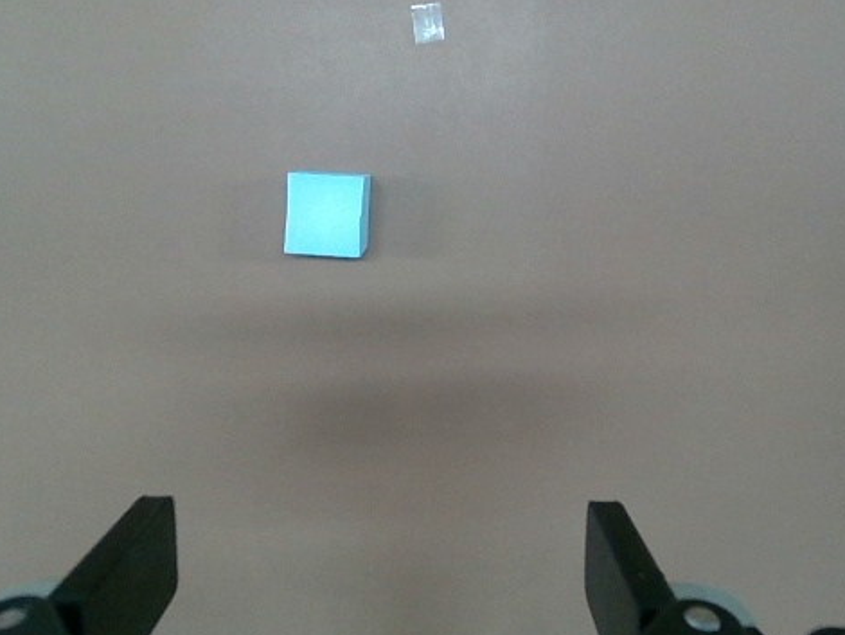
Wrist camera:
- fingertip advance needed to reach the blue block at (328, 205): 379 mm.
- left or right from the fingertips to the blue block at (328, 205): Left.
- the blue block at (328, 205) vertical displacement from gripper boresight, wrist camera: Up by 64 mm.
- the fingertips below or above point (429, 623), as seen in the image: Above.
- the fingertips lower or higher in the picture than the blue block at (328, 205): Lower.
